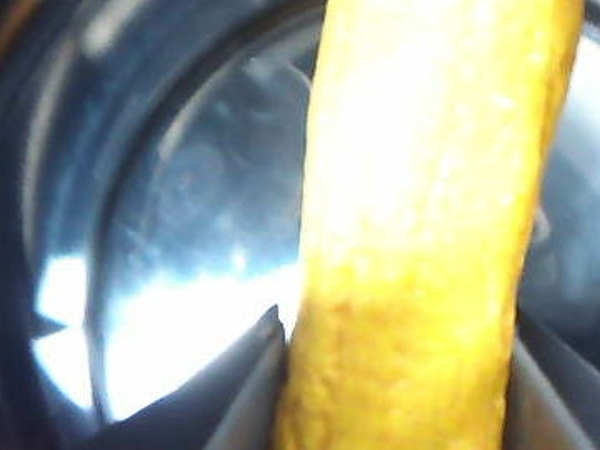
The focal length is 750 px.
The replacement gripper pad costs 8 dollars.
### The spot at 425,195 to the spot at pixel 249,89, how far?
9.7cm

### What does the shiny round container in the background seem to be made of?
It seems to be made of shiny metal.

### Can you tell how far the spot at pixel 460,122 is from the camera?
10.2cm

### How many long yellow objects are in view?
Just one.

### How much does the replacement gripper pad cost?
The replacement gripper pad costs 8 dollars.

### What's the 3D distance the shiny inner bowl at 124,277 to the spot at pixel 152,212?
1.7cm

### Which one is deeper in the image, the shiny inner bowl at 124,277 or the spot at 425,195?
The shiny inner bowl

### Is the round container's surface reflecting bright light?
Yes, it is.

